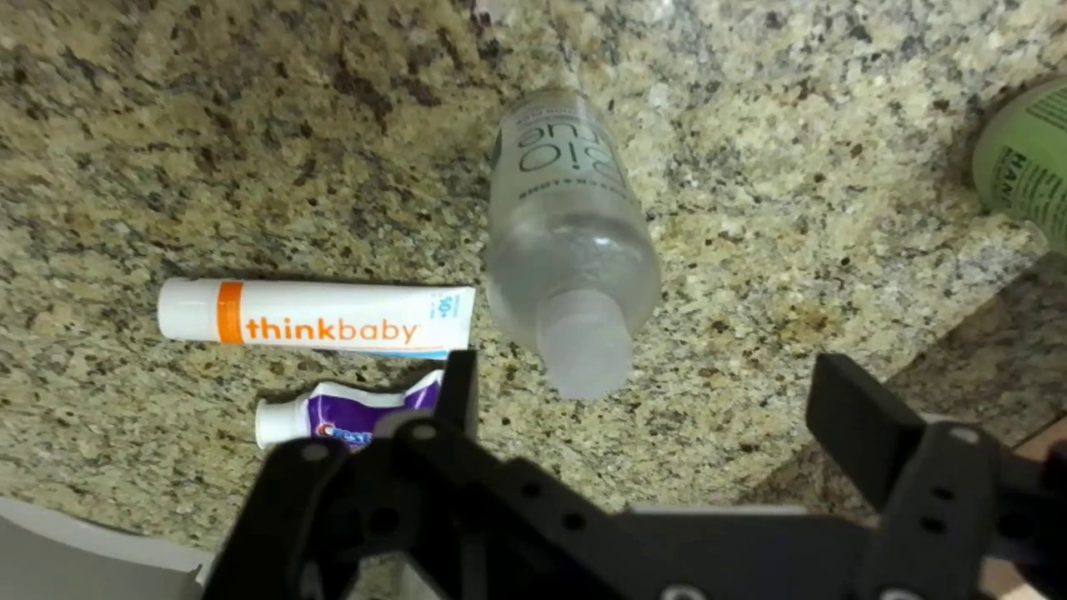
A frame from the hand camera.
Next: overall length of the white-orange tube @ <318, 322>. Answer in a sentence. It comes to about 161 mm.
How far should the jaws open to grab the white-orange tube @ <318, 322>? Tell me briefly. Around 37 mm, I'd say.
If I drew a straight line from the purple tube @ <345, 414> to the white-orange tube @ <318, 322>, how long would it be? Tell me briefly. Roughly 76 mm in a straight line.
